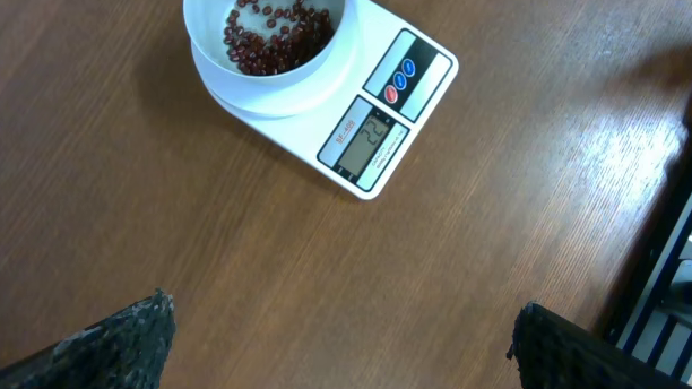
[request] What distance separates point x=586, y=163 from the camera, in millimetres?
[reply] 326 millimetres
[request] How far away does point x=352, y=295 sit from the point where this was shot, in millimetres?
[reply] 324 millimetres
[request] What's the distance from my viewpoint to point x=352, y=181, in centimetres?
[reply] 31.7 centimetres
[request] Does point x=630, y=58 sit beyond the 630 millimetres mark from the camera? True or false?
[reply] False
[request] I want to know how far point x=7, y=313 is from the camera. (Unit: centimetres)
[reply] 33.7 centimetres
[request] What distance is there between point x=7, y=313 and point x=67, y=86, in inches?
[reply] 8.6 inches
